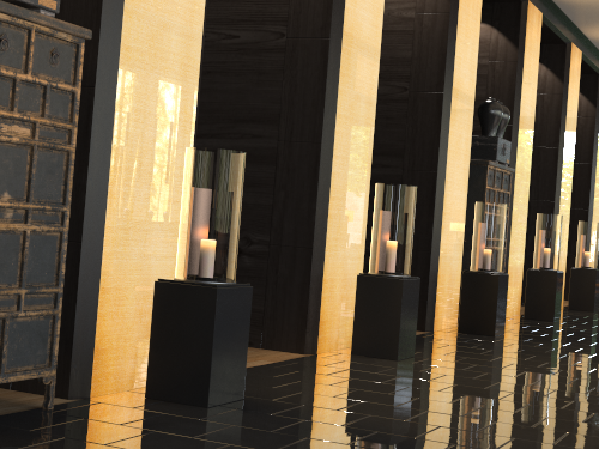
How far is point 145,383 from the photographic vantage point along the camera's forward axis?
6.26 m

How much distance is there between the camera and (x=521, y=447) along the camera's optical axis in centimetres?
529

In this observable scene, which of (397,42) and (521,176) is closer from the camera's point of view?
(397,42)

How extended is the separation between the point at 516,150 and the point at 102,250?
8.93 metres

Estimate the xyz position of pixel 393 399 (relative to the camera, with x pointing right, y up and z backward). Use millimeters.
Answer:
(574, -1064, -6474)

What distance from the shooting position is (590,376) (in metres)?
8.30

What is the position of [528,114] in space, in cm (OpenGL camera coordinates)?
(310, 149, -1417)

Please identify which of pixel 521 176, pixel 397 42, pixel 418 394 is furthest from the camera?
pixel 521 176

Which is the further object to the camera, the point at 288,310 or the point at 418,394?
the point at 288,310

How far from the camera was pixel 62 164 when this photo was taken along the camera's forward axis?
5340mm

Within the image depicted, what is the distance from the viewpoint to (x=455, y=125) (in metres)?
11.3

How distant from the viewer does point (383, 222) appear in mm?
8496

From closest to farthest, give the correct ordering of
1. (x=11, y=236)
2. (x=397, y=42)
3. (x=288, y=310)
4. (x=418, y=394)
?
1. (x=11, y=236)
2. (x=418, y=394)
3. (x=288, y=310)
4. (x=397, y=42)

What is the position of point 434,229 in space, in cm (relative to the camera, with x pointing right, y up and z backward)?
(141, -5, -1102)

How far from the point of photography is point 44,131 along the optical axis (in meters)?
5.19

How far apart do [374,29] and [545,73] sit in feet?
26.6

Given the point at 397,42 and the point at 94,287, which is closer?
the point at 94,287

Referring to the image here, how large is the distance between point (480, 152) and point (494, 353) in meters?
3.82

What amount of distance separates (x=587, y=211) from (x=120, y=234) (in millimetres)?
14441

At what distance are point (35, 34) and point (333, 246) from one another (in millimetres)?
3964

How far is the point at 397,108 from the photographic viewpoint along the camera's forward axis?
36.8 feet

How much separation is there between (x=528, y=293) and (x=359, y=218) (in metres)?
5.47

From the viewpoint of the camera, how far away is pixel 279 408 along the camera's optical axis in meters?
5.86
